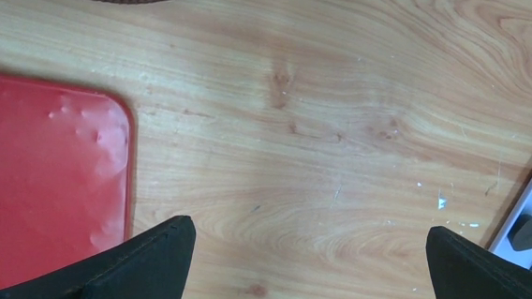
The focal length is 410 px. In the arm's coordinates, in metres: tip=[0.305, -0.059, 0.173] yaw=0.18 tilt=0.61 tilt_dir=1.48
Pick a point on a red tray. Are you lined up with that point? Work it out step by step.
Red tray: pixel (21, 156)
Going straight down, the gripper lands at: (271, 143)
Gap right in the image: about -0.172 m
Gap up in the image: about -0.006 m
Image right, in the arm's axes = (cos(yaw), sin(yaw)) = (cos(0.18), sin(0.18)) = (0.984, 0.179)
Image up, in the arm's axes = (-sin(yaw), cos(yaw)) = (-0.179, 0.984)
Move = gap right * image right + gap up * image up = -0.172 * (0.984, 0.179) + (-0.006) * (-0.179, 0.984) = (-0.168, -0.037) m
Target = tip + move = (0.305, -0.059) + (-0.168, -0.037) = (0.137, -0.096) m
Distance to move = sqrt((-0.168)^2 + (-0.037)^2) = 0.172 m
Lined up (within 0.02 m)? 0.172 >= 0.02, so no
